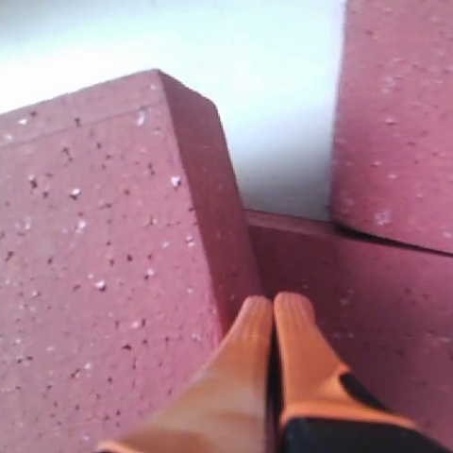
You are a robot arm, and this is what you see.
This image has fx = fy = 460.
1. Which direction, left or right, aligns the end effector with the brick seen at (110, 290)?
left
